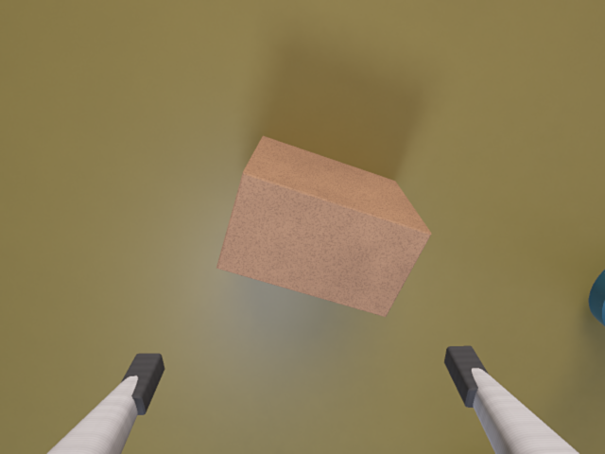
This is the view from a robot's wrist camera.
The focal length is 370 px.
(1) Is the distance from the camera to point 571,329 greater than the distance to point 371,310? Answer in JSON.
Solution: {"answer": true}
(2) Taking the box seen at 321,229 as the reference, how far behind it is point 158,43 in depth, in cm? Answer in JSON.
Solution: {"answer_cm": 4.7}
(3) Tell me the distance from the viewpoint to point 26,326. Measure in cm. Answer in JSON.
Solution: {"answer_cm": 36.1}
